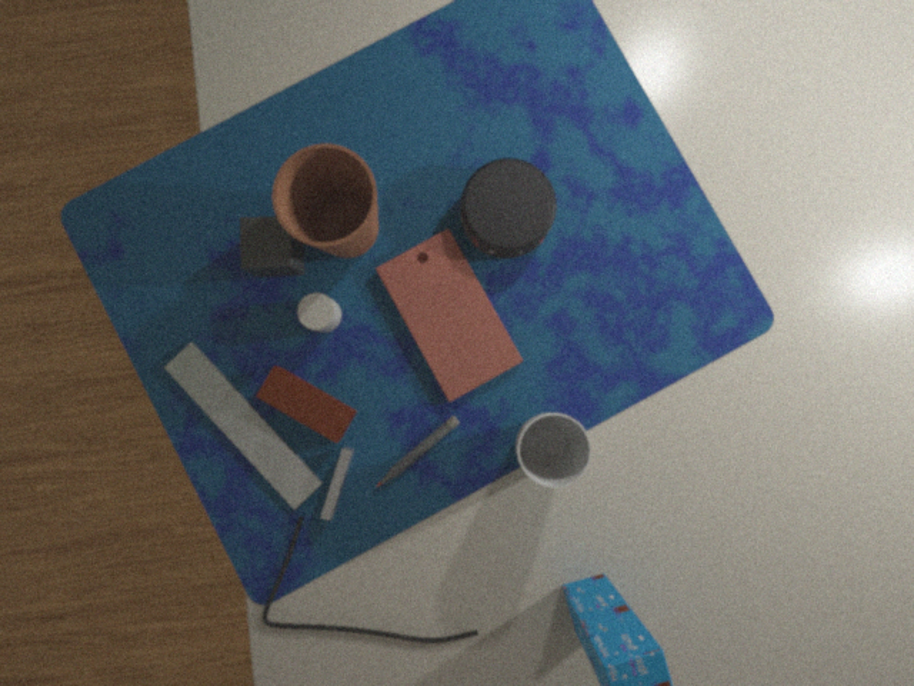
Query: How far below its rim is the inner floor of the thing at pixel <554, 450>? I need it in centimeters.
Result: Approx. 7.0 cm
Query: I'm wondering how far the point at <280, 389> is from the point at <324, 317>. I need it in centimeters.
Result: Approx. 7.6 cm
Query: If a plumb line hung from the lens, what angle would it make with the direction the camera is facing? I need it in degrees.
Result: Approx. 4°
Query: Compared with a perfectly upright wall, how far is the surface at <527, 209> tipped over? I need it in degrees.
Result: Approx. 90°
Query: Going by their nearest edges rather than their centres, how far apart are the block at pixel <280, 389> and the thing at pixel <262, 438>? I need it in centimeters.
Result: Approx. 1.3 cm
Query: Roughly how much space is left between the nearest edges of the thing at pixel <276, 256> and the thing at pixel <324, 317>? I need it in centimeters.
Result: Approx. 2.6 cm
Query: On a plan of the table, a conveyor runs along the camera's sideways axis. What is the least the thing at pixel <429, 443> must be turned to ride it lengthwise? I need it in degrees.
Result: Approx. 40°
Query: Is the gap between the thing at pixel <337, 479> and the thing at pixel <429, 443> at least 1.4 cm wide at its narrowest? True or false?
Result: True
